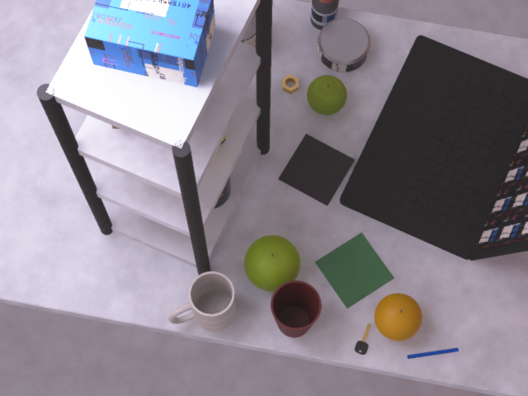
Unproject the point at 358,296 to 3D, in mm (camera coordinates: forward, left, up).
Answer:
(1570, -143, -149)

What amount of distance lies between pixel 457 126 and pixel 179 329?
1.783 feet

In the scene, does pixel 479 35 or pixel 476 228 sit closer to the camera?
pixel 476 228

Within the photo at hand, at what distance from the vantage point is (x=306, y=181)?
163.0cm

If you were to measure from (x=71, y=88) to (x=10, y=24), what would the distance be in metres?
0.636

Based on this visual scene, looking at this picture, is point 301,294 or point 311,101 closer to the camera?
point 301,294

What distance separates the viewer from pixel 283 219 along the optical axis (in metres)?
1.614

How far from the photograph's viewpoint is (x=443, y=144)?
1643 millimetres

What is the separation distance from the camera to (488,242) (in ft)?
5.073

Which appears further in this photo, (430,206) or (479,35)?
(479,35)

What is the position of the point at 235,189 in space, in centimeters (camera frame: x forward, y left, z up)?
(161.2, 4.4, 1.3)

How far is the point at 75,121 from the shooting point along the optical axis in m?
1.669

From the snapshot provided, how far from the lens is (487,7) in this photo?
2.677 metres

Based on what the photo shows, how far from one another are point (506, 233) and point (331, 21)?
45.5 cm

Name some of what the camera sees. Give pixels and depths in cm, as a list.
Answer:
- tile (354, 270): 158.4 cm
- box (153, 37): 110.0 cm

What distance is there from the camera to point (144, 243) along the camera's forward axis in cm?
159.1

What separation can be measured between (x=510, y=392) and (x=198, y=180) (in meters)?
0.590

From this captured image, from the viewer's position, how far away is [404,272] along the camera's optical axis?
158.5cm
